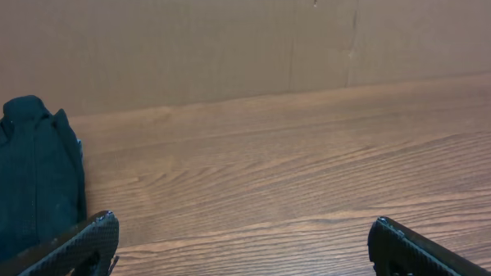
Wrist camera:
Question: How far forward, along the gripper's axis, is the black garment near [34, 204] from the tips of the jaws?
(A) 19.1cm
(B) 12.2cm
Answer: (B)

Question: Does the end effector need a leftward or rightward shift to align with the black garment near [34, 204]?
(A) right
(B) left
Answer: (B)

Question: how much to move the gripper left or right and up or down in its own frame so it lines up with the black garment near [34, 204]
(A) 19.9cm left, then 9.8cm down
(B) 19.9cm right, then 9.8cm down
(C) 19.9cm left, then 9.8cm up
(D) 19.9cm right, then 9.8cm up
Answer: (A)

